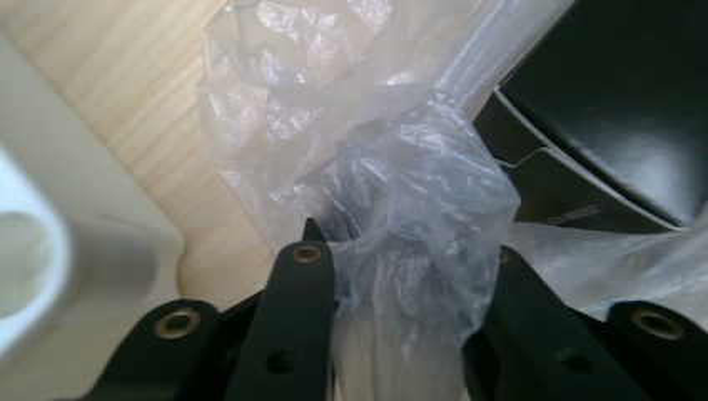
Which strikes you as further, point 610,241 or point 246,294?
point 246,294

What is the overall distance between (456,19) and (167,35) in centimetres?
11.9

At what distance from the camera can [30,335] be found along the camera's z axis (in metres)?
0.053

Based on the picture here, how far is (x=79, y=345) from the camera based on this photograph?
3.07 inches

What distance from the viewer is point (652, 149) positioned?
0.252 ft

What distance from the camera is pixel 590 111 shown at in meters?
0.080

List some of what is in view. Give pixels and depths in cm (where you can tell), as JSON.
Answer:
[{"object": "dark box", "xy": [616, 107], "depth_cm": 7.9}, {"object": "bag", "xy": [409, 208]}]

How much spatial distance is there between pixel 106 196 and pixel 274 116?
5.7 centimetres

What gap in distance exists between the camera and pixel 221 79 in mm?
134

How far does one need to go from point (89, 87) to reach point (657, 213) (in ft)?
0.645

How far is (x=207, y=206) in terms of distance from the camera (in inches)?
5.41

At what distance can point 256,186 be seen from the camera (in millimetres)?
120

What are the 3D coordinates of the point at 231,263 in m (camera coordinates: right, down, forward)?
(-0.045, 0.023, 0.132)

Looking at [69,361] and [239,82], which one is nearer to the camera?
[69,361]

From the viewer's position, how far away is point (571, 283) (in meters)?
0.099

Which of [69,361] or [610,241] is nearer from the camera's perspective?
[69,361]

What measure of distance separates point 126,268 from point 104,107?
11.3cm

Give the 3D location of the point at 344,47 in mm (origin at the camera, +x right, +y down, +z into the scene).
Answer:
(-3, -54, 127)
